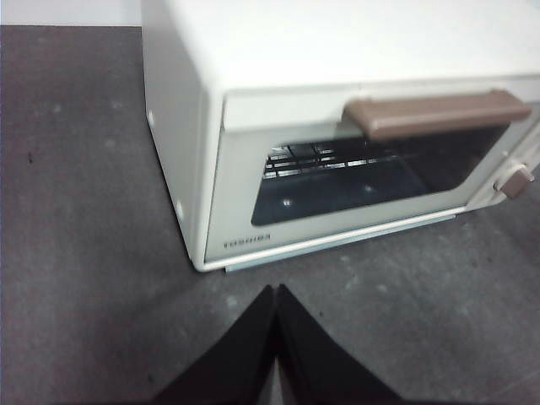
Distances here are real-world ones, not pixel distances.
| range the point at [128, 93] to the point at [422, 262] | 41 cm |
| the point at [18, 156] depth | 39 cm |
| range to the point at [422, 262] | 40 cm |
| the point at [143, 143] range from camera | 44 cm |
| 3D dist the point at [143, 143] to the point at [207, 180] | 24 cm |
